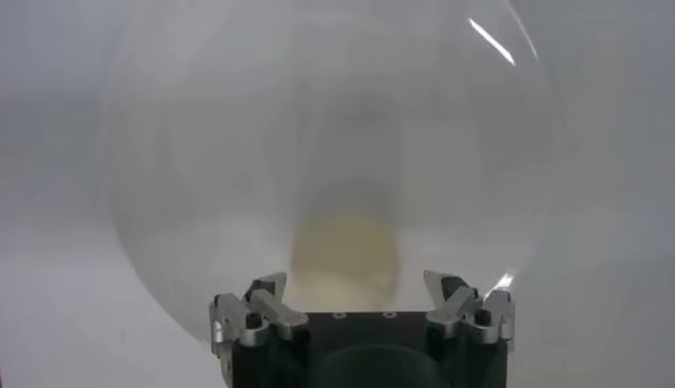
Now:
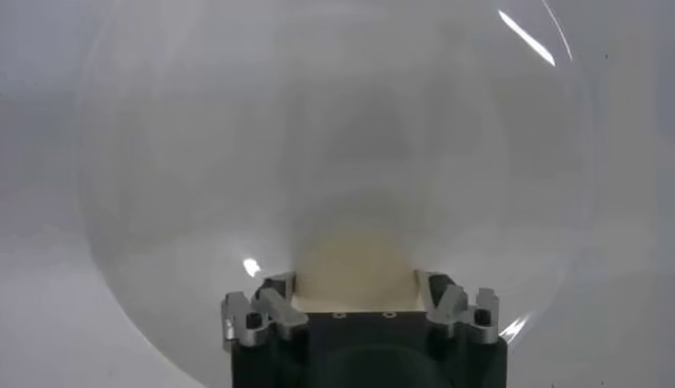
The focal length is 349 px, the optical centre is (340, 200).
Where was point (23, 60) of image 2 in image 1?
[58, 62]
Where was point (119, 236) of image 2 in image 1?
[141, 219]
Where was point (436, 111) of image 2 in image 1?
[421, 111]
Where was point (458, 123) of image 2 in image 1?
[440, 122]
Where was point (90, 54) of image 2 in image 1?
[116, 57]
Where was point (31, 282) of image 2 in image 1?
[60, 259]
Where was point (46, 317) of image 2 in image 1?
[74, 291]
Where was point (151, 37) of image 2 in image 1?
[172, 43]
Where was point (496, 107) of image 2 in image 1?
[474, 108]
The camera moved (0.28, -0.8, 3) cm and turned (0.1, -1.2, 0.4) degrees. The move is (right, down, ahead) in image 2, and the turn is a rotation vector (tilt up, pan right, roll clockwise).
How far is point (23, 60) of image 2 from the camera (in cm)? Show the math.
Same point in image 1: (58, 62)
Lens distortion: small
Corrected for the turn = (58, 62) rotated by (-0.1, 1.2, -0.4) degrees = (69, 67)
Disparity in x = 69 - 23 = 46 px
Pixels from centre = 69 - 340 = -271 px
Depth = (focal length · move right - pixels from centre · move ahead) / disparity = (349 · 0.28 - (-271) · 3) / 46 = (97.72 - (-813)) / 46 = 910.72 / 46 = 19.8 cm
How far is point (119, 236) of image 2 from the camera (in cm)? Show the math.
Same point in image 1: (141, 219)
Lens distortion: small
Corrected for the turn = (141, 219) rotated by (-0.1, 1.2, -0.4) degrees = (151, 221)
Disparity in x = 151 - 119 = 32 px
Pixels from centre = 151 - 340 = -189 px
Depth = (focal length · move right - pixels from centre · move ahead) / disparity = (349 · 0.28 - (-189) · 3) / 32 = (97.72 - (-567)) / 32 = 664.72 / 32 = 20.8 cm
